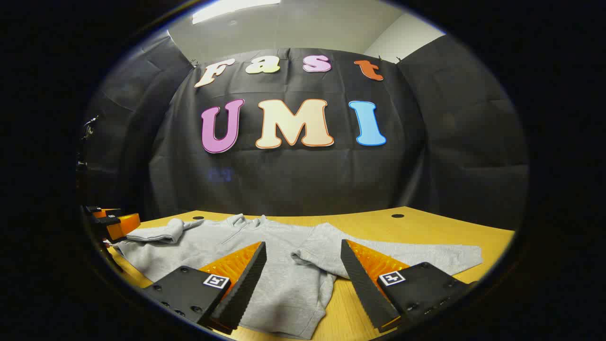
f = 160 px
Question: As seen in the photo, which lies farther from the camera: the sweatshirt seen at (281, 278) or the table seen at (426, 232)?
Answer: the table

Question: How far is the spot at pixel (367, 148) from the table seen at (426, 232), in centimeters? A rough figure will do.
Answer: 52cm

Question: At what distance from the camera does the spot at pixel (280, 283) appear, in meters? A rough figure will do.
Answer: 0.18m

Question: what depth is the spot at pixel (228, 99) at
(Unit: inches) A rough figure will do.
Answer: 27in

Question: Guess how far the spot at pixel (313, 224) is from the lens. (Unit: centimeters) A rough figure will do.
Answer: 56cm

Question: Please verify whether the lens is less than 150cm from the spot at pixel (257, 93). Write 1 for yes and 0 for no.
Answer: 1

